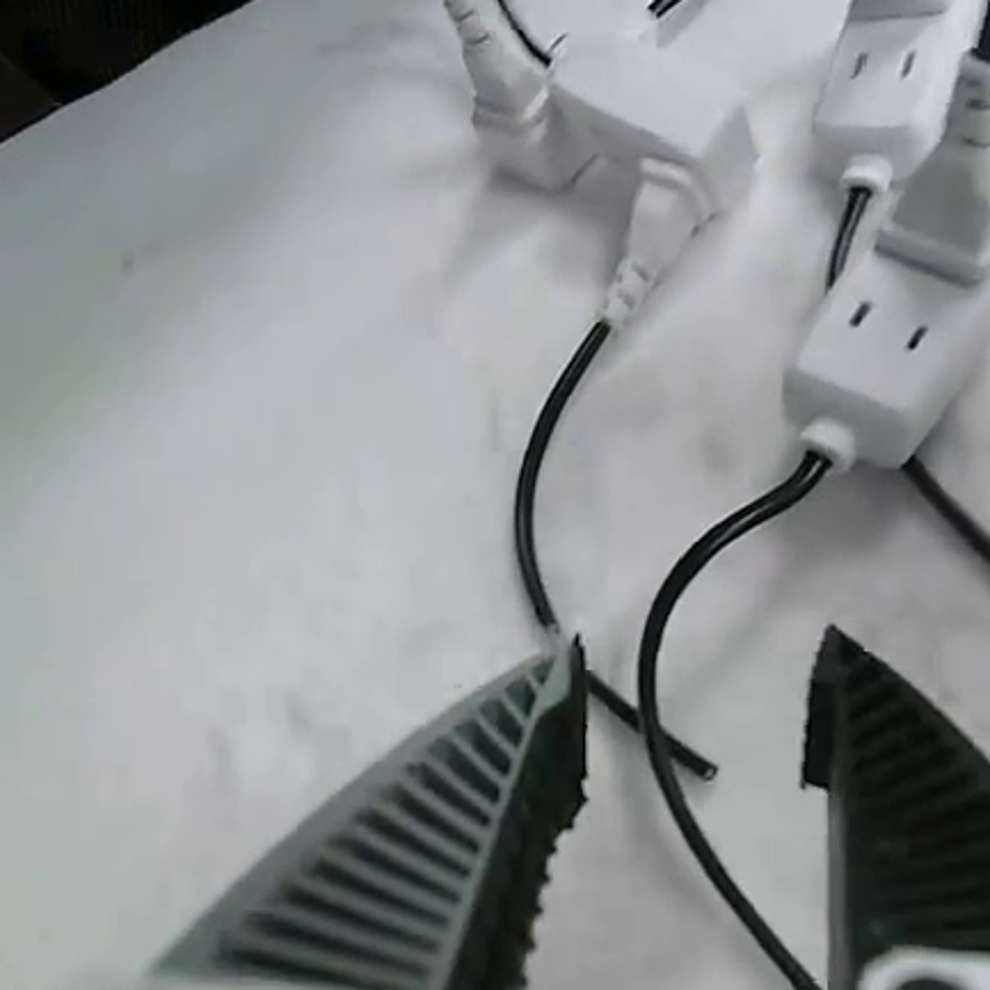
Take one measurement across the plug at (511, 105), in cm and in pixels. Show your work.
Real size ≈ 5.4 cm
Opposite edges: (444, 3), (565, 186)
Size in pixels = √((565 - 444)² + (186 - 3)²) = 219 px
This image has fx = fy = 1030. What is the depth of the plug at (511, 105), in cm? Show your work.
Depth = focal length × real size / size in pixels = 1030 × 5.4 / 219 = 25.4 cm
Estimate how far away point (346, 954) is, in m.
0.081
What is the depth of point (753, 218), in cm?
25.9
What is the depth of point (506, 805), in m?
0.098
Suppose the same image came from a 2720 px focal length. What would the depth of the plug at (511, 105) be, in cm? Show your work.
Depth = focal length × real size / size in pixels = 2720 × 5.4 / 219 = 67.1 cm
